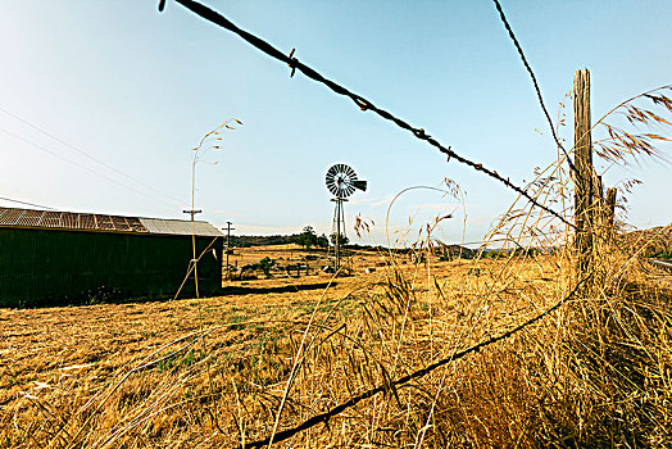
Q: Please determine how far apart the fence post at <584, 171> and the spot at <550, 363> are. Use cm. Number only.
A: 113.5
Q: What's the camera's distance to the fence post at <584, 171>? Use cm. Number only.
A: 255.1
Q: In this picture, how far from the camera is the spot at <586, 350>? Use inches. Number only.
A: 89.4
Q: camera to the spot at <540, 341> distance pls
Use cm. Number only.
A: 224.8
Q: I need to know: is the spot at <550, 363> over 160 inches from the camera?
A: No
